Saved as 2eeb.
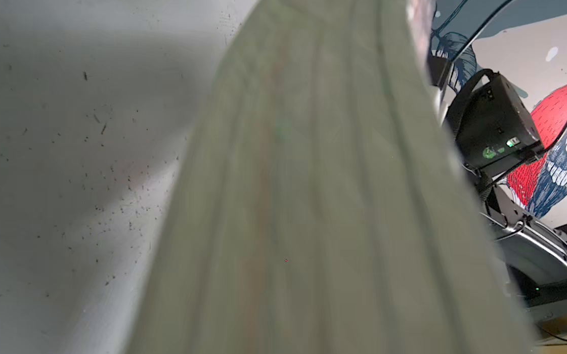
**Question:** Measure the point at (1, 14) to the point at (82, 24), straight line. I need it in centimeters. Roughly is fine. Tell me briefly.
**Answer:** Around 5 centimetres, point to point.

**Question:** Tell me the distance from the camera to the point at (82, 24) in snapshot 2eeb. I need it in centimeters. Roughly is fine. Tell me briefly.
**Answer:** It's about 24 centimetres away.

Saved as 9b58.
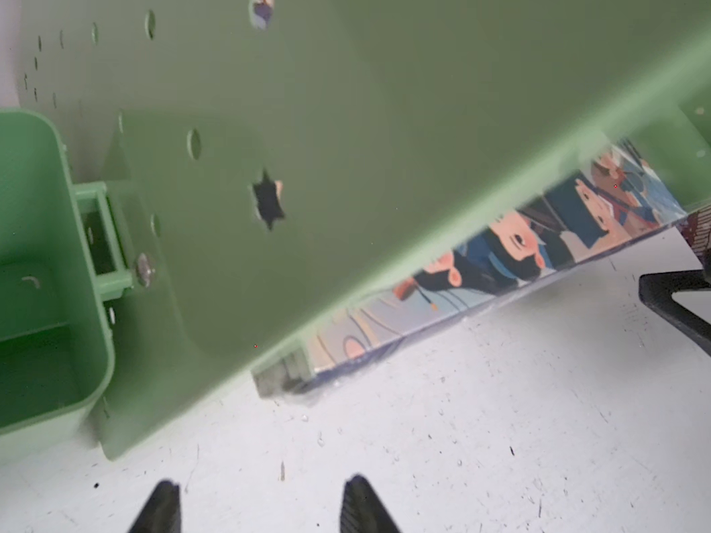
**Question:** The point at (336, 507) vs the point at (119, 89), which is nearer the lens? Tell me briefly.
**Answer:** That's the point at (119, 89).

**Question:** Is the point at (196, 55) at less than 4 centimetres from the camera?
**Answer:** nope

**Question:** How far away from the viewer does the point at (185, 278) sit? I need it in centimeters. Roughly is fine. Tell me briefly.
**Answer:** Approximately 9 centimetres.

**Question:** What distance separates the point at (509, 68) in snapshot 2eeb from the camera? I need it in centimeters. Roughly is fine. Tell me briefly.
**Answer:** It's about 63 centimetres away.

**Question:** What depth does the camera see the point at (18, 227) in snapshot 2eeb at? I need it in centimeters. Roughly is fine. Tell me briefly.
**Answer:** It's 19 centimetres away.

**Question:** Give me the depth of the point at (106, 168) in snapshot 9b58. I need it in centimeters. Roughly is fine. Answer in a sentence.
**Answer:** The camera is 12 centimetres from the point at (106, 168) in snapshot 9b58.

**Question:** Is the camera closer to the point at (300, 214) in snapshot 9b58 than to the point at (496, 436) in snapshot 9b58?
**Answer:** yep

